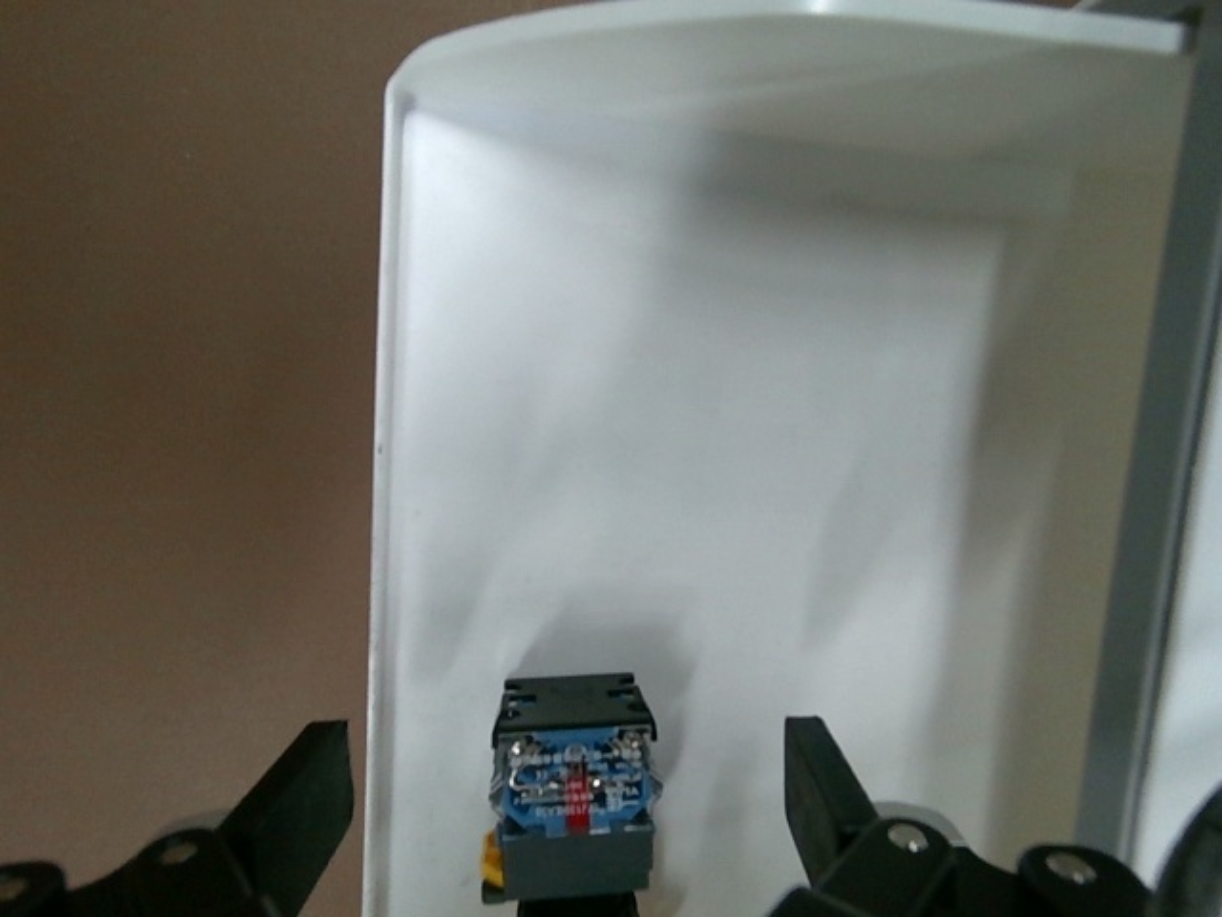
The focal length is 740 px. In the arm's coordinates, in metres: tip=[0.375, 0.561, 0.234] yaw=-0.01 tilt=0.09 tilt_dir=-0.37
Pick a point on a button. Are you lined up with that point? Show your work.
Button: pixel (575, 784)
Going straight down, the gripper lands at: (566, 730)
Error right in the picture ~ 0.001 m
Error up in the picture ~ -0.008 m
Picture right, in the arm's axes = (cos(yaw), sin(yaw)) = (cos(-0.01), sin(-0.01)) = (1.000, -0.010)
Picture up, in the arm's axes = (-sin(yaw), cos(yaw)) = (0.010, 1.000)
Move = error right * picture right + error up * picture up = 0.001 * (1.000, -0.010) + (-0.008) * (0.010, 1.000) = (0.001, -0.008) m
Target = tip + move = (0.375, 0.561) + (0.001, -0.008) = (0.376, 0.553) m
Length of the move = sqrt(0.001**2 + (-0.008)**2) = 0.008 m
Lined up (within 0.02 m)? 0.008 < 0.02, so yes
